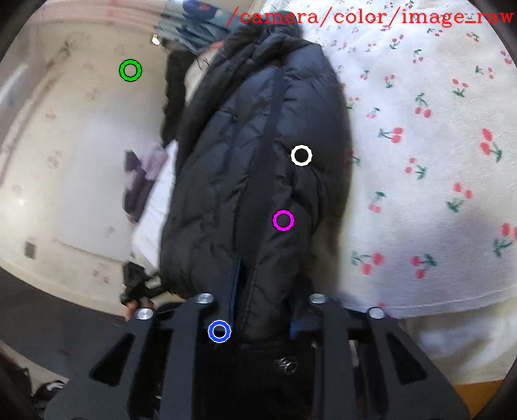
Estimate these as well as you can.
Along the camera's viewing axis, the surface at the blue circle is 63 mm out.
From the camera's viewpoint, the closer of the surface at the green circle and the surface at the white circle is the surface at the white circle.
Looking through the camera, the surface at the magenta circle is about 98 mm away.
